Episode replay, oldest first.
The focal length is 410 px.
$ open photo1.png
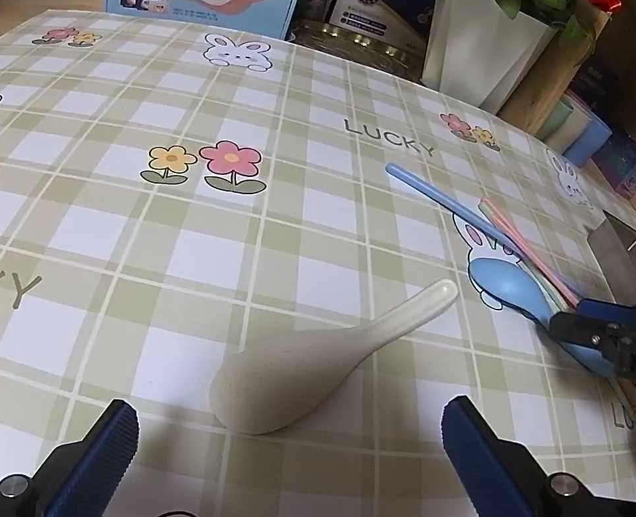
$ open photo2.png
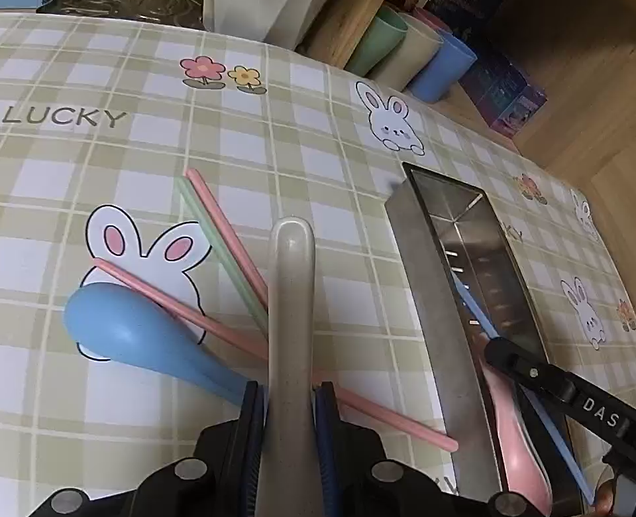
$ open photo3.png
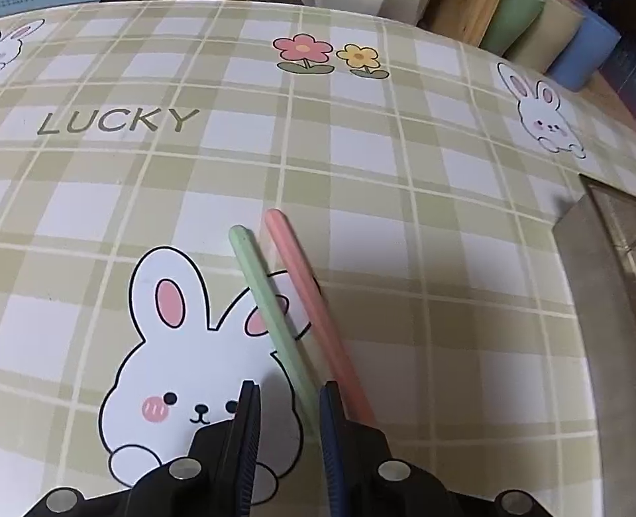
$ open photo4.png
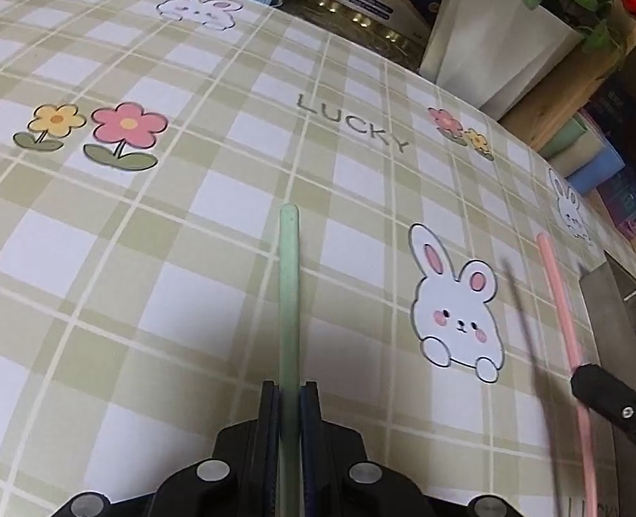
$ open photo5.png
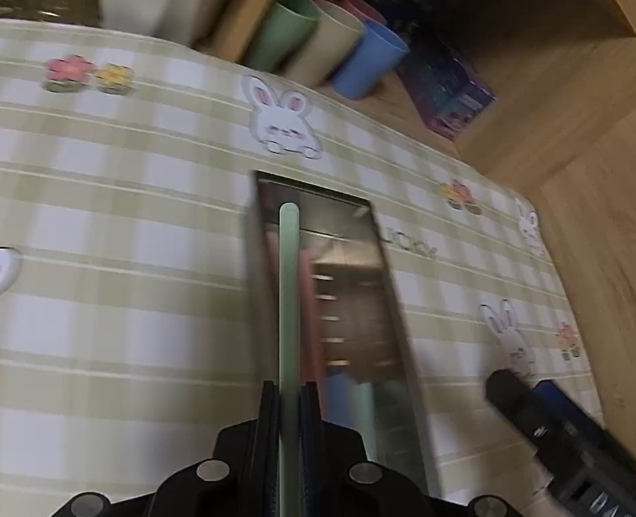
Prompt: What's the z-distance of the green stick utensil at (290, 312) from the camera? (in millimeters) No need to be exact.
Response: 138 millimetres

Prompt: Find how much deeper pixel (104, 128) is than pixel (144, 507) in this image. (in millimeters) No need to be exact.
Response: 190 millimetres

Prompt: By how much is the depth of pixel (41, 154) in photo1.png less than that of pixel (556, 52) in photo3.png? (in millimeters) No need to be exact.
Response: 148 millimetres

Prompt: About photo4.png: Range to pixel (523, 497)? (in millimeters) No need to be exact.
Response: 167 millimetres

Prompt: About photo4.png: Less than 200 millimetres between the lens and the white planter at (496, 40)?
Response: No

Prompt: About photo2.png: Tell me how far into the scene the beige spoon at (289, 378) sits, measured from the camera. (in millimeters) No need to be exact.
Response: 127 millimetres

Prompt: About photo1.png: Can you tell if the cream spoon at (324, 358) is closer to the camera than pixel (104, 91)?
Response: Yes

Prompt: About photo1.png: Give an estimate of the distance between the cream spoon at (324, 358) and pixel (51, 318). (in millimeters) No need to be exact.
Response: 127 millimetres

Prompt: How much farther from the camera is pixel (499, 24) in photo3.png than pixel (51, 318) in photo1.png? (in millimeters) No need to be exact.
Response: 162 millimetres

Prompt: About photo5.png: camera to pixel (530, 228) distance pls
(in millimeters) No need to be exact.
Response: 591 millimetres

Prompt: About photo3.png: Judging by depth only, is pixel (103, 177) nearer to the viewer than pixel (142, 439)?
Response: No

